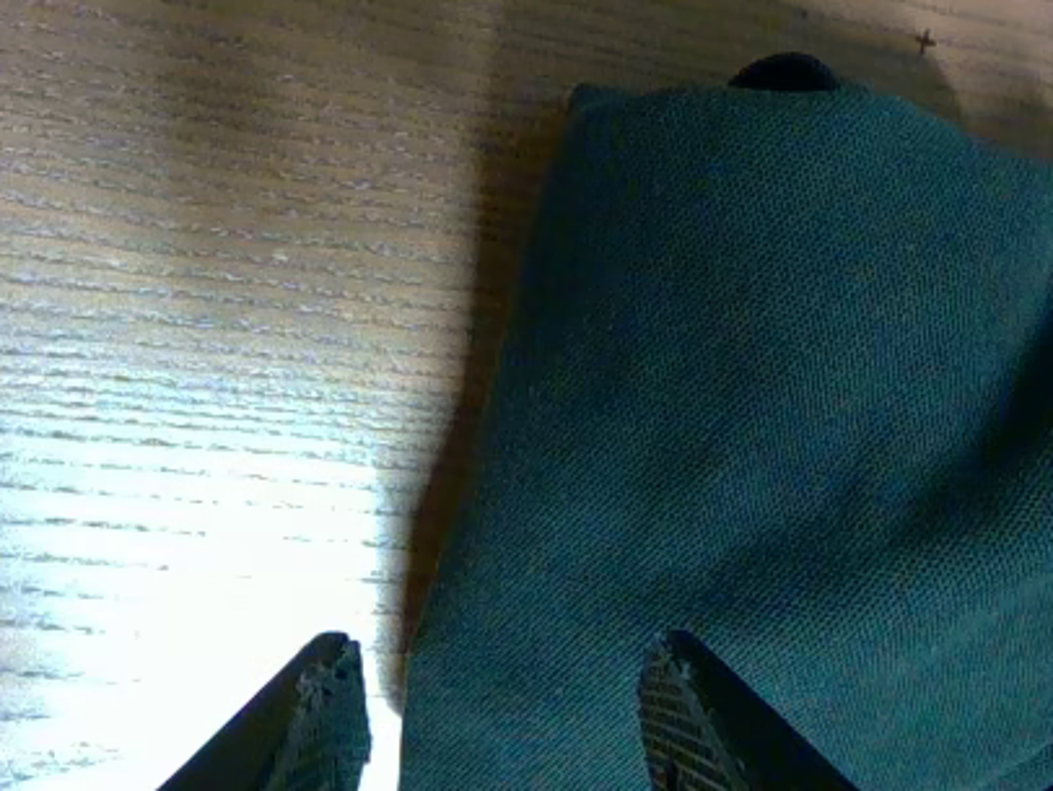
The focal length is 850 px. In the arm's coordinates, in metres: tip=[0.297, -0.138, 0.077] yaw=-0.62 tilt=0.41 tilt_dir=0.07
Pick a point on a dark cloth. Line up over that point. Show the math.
Dark cloth: at (906, 418)
Going straight down, the gripper lands at: (372, 457)
Offset right in the picture ≈ 0.089 m
Offset up in the picture ≈ 0.015 m
Picture right, in the arm's axes = (cos(yaw), sin(yaw)) = (cos(-0.62), sin(-0.62)) = (0.814, -0.581)
Picture up, in the arm's axes = (-sin(yaw), cos(yaw)) = (0.581, 0.814)
Move = offset right × picture right + offset up × picture up = 0.089 × (0.814, -0.581) + 0.015 × (0.581, 0.814) = (0.081, -0.039) m
Target = tip + move = (0.297, -0.138) + (0.081, -0.039) = (0.378, -0.177) m
Distance to move = √(0.081² + (-0.039)²) = 0.090 m
Lined up before moving (within 0.02 m)? 0.090 ≥ 0.02, so no
